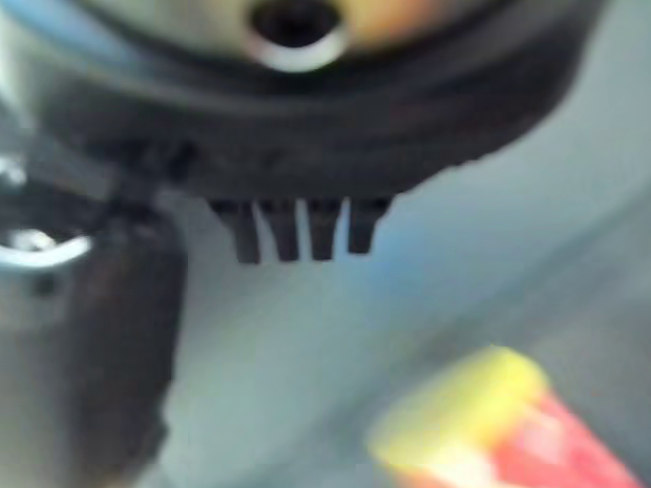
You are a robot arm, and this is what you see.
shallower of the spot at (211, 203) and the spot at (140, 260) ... spot at (140, 260)
